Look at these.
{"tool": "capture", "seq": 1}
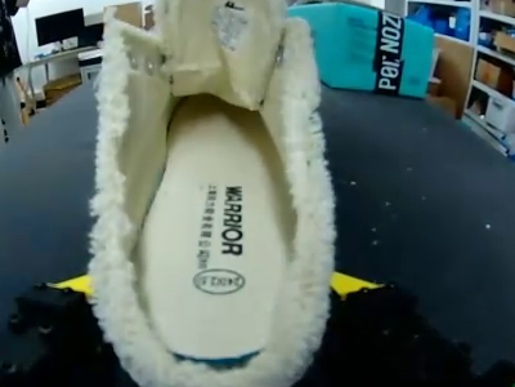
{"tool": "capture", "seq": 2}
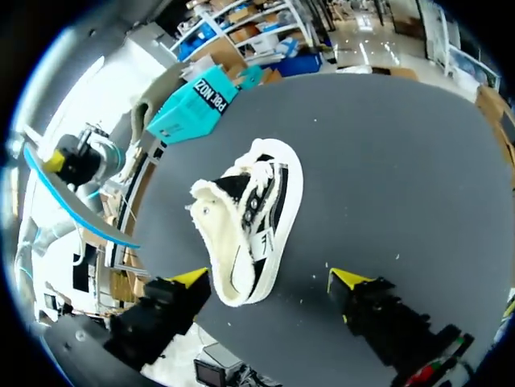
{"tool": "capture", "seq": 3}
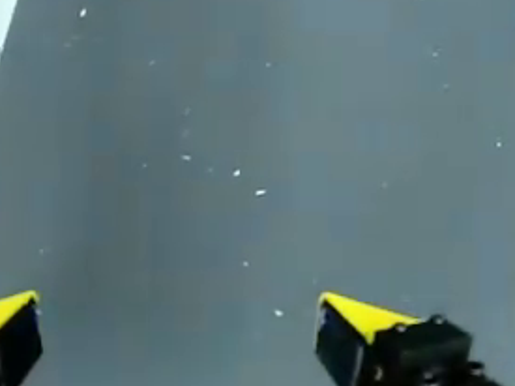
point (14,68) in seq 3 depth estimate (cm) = 24.1
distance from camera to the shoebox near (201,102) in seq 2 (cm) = 41.0
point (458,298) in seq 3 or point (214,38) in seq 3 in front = point (214,38) in seq 3
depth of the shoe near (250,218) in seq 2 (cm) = 18.3
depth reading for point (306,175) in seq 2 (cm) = 26.3
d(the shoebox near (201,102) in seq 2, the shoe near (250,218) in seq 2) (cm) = 43.7
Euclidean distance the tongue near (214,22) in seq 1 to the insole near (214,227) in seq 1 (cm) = 9.9
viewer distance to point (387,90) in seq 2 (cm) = 24.2
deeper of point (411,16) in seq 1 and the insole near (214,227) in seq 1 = point (411,16) in seq 1
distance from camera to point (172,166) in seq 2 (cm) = 54.2
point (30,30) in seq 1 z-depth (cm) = 188.0
